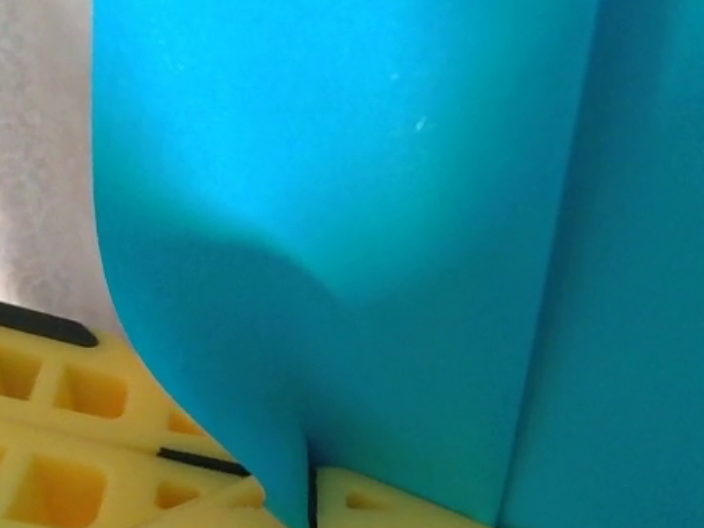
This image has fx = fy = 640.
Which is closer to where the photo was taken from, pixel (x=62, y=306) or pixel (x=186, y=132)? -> Closer: pixel (x=186, y=132)
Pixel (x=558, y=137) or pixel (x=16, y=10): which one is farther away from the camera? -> That would be pixel (x=16, y=10).
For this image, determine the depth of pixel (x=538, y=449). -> It's about 2.6 inches away.
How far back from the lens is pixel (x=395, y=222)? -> Depth: 2.5 inches.
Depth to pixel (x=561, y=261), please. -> About 2.3 inches.
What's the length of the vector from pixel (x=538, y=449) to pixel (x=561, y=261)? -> They're about 0.8 inches apart.
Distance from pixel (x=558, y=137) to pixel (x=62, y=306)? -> They're about 4.8 inches apart.
